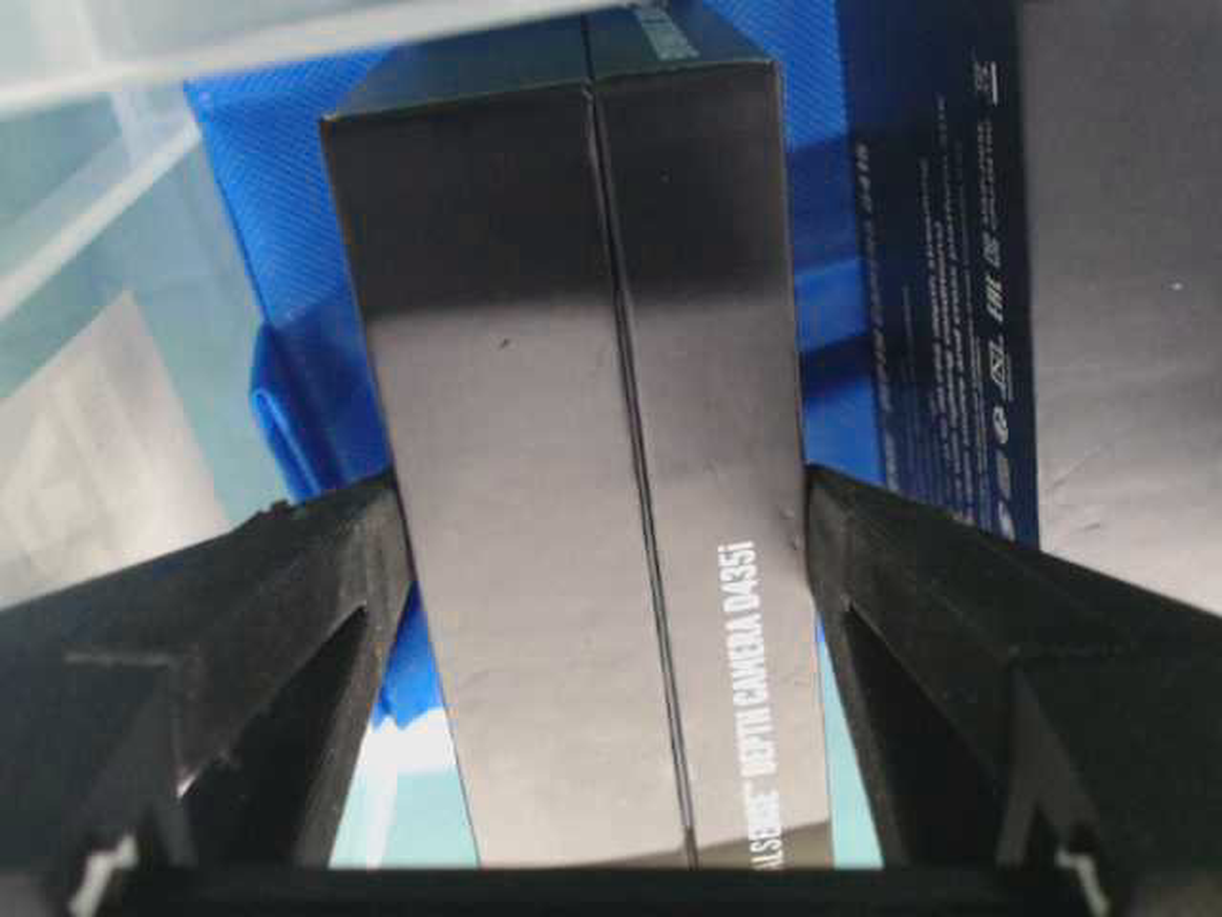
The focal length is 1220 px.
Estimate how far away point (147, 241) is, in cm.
17.9
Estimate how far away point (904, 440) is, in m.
0.228
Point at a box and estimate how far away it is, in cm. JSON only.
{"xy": [562, 190], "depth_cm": 12.8}
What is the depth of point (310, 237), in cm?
21.2
